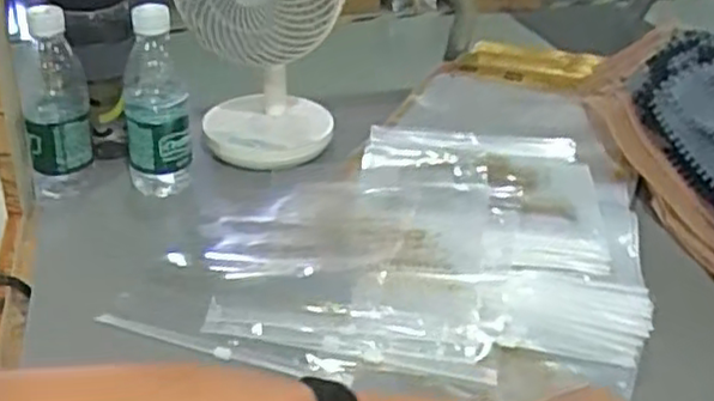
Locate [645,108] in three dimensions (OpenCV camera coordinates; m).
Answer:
(0.273, -0.089, 0.801)

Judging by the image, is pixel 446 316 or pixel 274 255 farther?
pixel 274 255

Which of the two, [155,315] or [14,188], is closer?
[155,315]

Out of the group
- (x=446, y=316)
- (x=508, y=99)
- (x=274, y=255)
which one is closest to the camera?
(x=446, y=316)

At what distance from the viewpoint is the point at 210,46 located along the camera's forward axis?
28.48 inches

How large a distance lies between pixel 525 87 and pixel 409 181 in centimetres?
27.8

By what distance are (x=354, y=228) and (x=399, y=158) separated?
4.93 inches

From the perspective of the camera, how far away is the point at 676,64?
800mm

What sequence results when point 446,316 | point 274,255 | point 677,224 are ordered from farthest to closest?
point 677,224 > point 274,255 > point 446,316

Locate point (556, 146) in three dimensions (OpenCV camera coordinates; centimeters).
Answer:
(18.9, -5.2, 79.3)

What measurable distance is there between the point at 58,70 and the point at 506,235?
1.366 ft

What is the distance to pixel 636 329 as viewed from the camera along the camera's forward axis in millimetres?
577

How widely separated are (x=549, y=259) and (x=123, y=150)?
44.1 centimetres

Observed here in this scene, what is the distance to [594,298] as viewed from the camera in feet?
1.91

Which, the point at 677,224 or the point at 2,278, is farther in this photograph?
the point at 677,224

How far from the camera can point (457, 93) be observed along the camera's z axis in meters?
0.92

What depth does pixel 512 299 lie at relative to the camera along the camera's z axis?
0.59 metres

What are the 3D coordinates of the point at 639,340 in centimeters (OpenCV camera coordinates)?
(19.0, 9.4, 57.8)

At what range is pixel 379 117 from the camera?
855mm

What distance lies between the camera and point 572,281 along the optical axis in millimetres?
601

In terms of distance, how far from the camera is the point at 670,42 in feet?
2.78

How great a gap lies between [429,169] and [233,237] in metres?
0.18

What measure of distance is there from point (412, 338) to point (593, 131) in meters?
0.37
